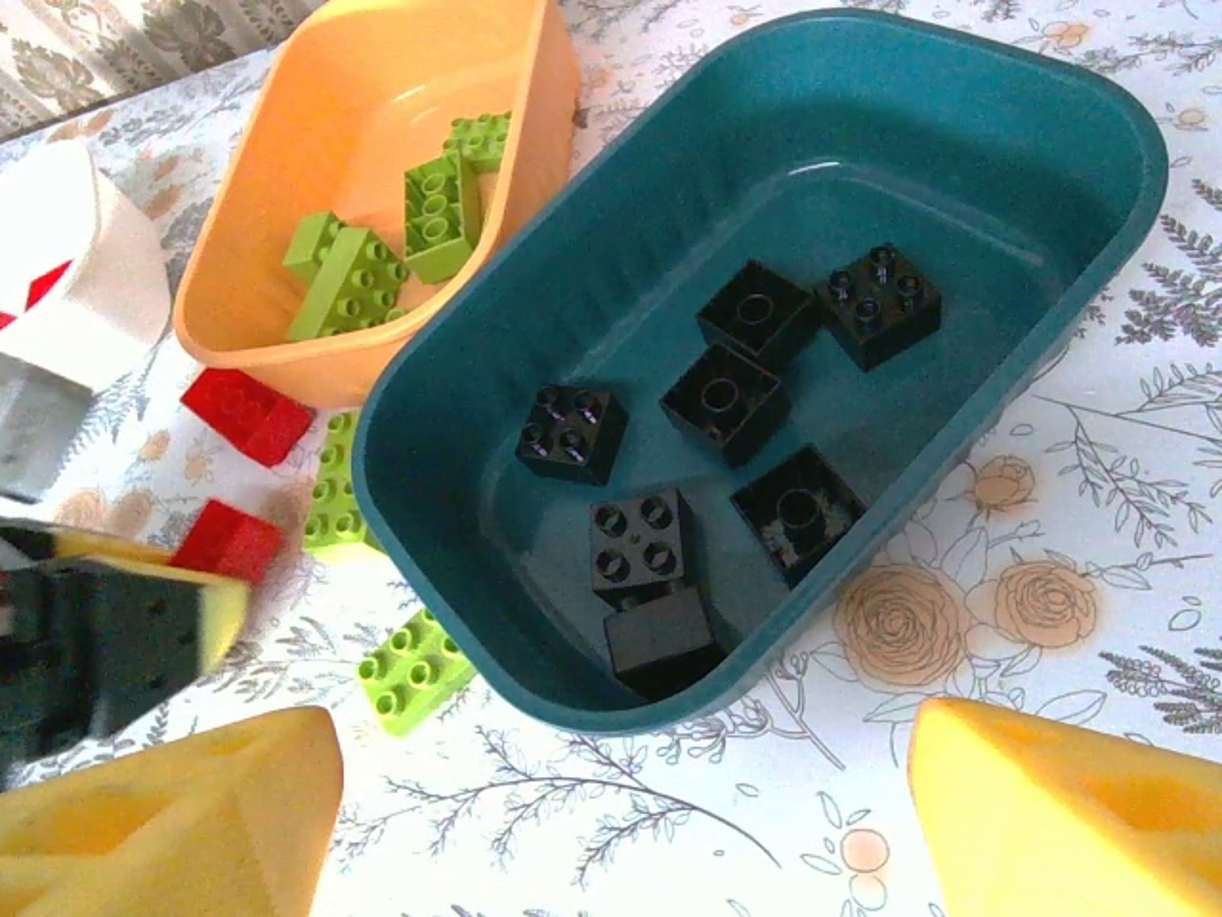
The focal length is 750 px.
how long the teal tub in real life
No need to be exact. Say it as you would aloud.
Twenty-five centimetres.
